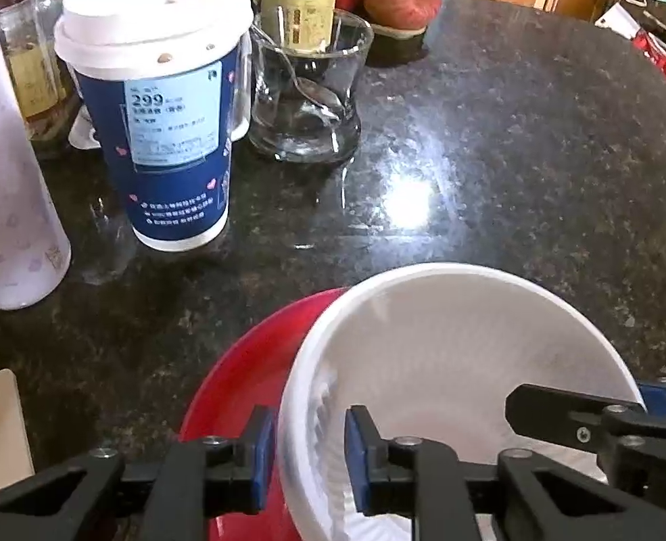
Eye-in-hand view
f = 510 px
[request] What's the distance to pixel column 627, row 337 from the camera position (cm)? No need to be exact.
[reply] approx. 29 centimeters
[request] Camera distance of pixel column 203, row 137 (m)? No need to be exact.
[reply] approx. 0.23 meters
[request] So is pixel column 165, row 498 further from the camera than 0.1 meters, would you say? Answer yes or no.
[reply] no
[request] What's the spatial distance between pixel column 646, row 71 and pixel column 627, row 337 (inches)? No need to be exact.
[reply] approx. 21 inches
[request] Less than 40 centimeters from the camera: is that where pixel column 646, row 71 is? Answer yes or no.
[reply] no
